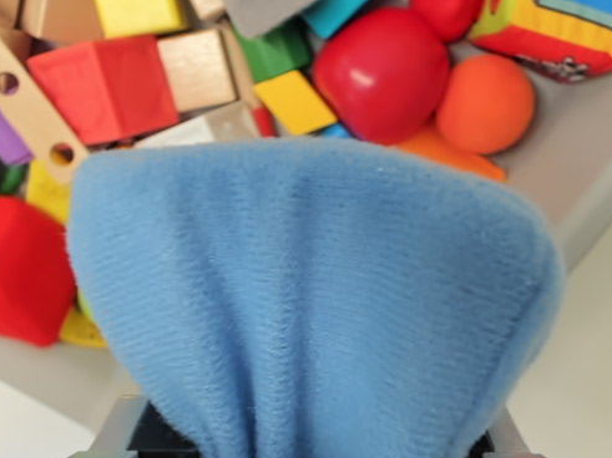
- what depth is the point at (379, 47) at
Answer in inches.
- Looks like 14.2 in.
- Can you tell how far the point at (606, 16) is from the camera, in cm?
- It's 34.3 cm away.
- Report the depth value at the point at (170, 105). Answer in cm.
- Approximately 41.3 cm.
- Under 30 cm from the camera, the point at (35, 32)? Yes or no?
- no
